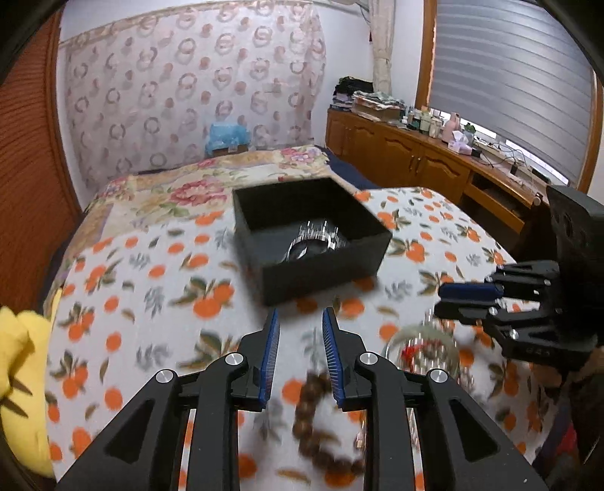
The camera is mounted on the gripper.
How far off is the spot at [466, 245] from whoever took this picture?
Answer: 30.3 centimeters
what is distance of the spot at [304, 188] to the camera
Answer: 28.1 centimeters
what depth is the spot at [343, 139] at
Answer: 192.3 centimeters
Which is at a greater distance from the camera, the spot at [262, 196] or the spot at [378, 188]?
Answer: the spot at [378, 188]
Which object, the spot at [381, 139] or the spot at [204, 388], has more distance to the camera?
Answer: the spot at [381, 139]
